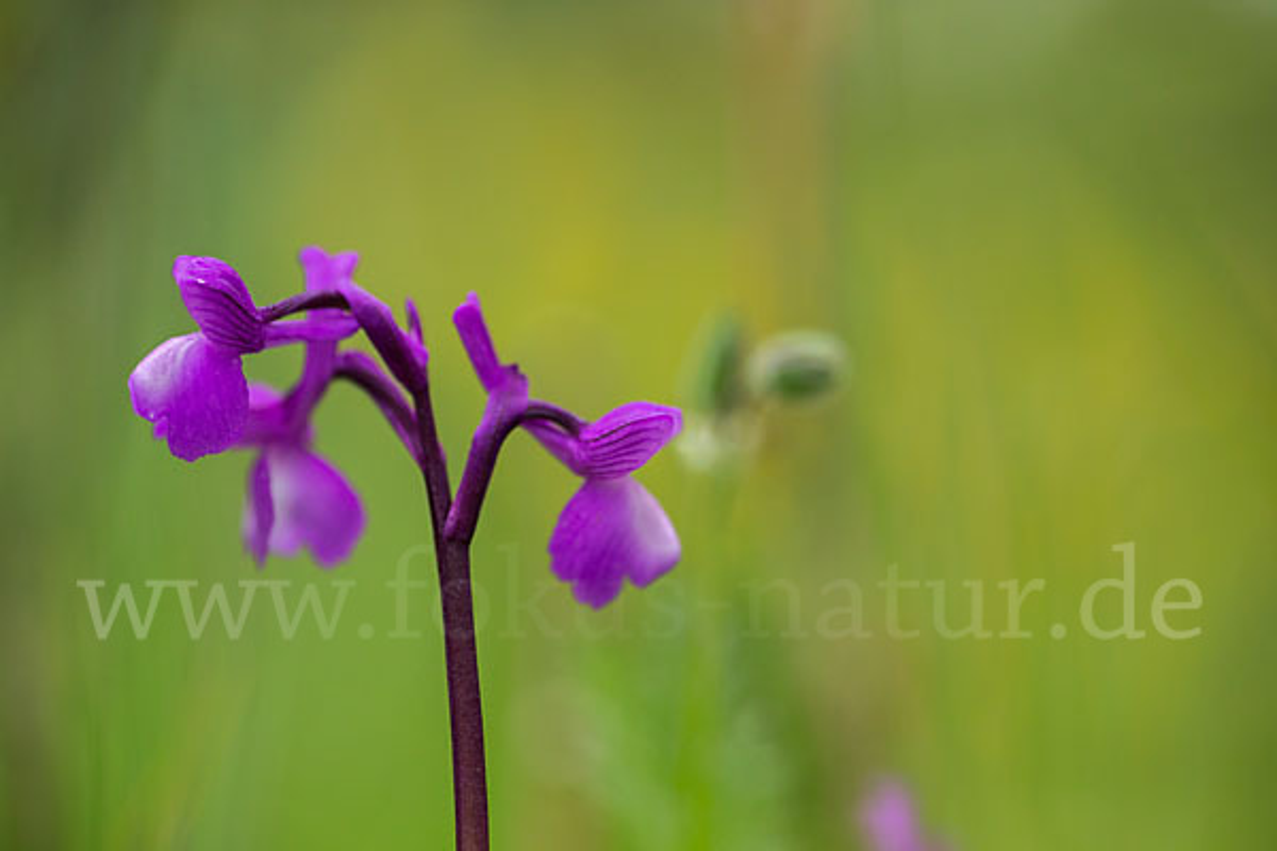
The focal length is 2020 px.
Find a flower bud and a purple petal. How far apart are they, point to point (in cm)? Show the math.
Flower bud: at (797, 366), depth ≈ 24.2 cm
Purple petal: at (611, 539), depth ≈ 16.5 cm
Gap across the image ≈ 2.7 cm
Depth gap = 24.2 − 16.5 = 7.7 cm
Straight-line distance = √(gap across the image² + depth gap²) = √(2.7² + 7.7²) = 8.2 cm
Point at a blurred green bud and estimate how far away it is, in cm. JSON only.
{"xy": [720, 369], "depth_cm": 23.9}
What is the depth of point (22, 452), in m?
0.229
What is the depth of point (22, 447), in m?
0.229
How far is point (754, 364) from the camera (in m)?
0.256
